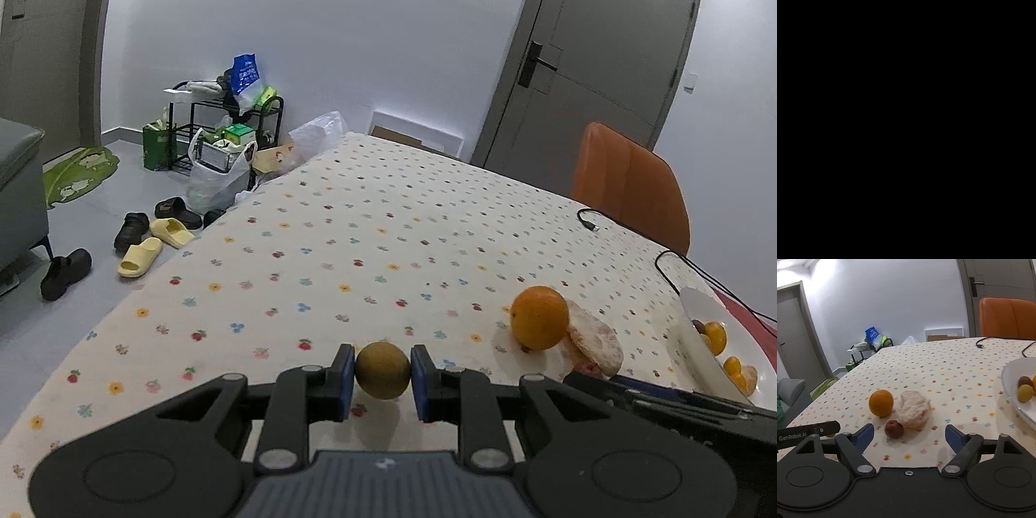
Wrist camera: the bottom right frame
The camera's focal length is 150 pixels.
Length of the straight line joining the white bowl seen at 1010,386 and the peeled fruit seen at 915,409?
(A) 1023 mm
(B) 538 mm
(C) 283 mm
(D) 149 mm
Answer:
D
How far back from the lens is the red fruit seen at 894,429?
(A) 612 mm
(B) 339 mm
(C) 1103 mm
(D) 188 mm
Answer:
D
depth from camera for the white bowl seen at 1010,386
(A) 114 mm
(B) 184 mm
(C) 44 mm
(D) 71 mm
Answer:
B
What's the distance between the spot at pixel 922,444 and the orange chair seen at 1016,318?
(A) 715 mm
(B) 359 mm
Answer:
A
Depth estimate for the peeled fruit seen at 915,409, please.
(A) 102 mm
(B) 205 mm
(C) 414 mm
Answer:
B
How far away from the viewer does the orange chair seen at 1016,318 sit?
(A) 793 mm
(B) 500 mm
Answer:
B
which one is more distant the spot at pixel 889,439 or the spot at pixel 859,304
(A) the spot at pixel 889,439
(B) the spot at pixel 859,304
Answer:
B
